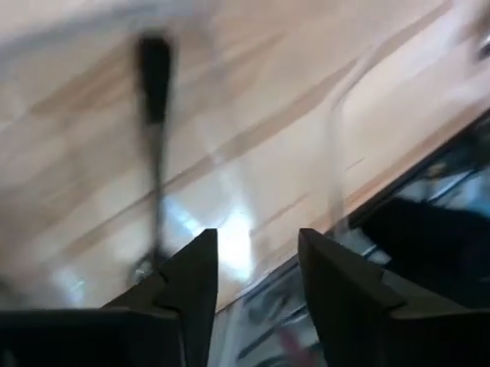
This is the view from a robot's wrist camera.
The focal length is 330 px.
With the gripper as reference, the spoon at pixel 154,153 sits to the left.
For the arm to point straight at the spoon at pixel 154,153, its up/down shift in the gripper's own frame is 5 mm up.
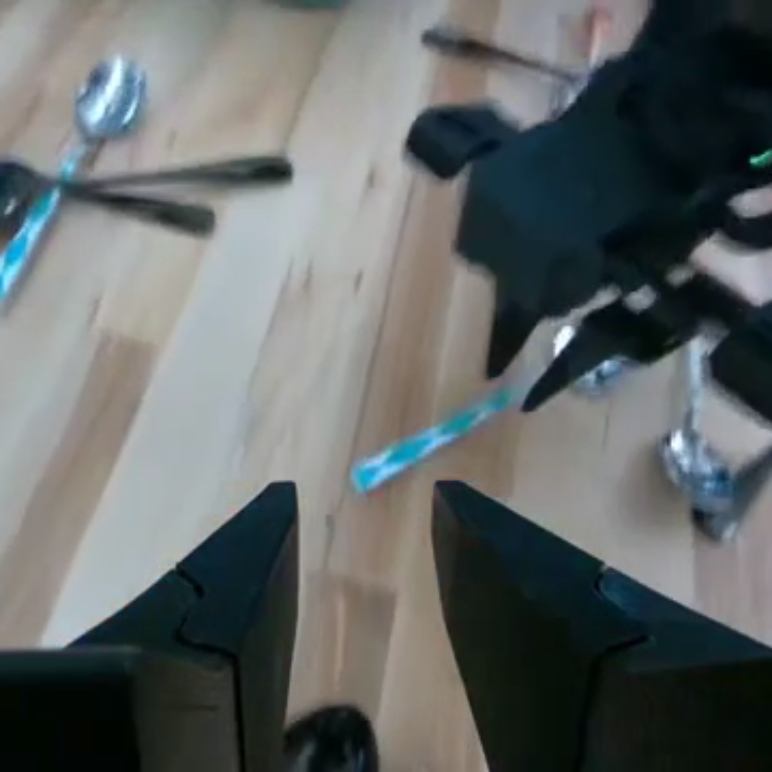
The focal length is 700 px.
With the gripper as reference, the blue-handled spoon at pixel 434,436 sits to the right.
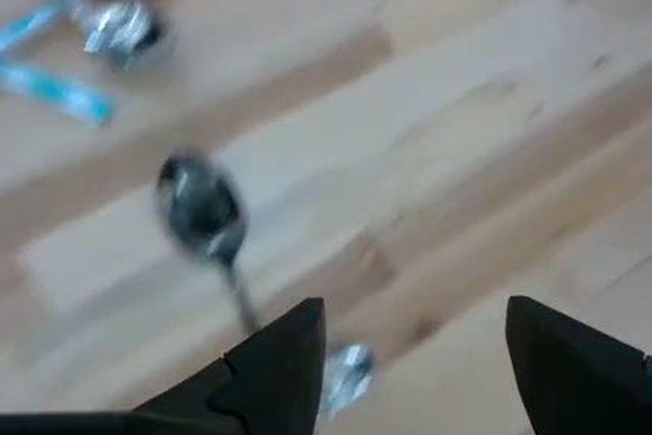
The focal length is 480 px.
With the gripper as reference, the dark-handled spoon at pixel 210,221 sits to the left.
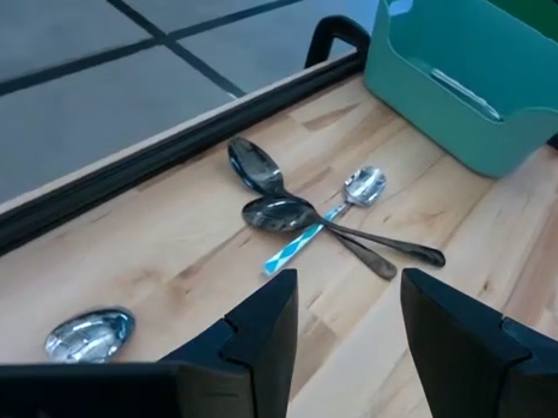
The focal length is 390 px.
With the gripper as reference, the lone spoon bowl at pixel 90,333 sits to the left.
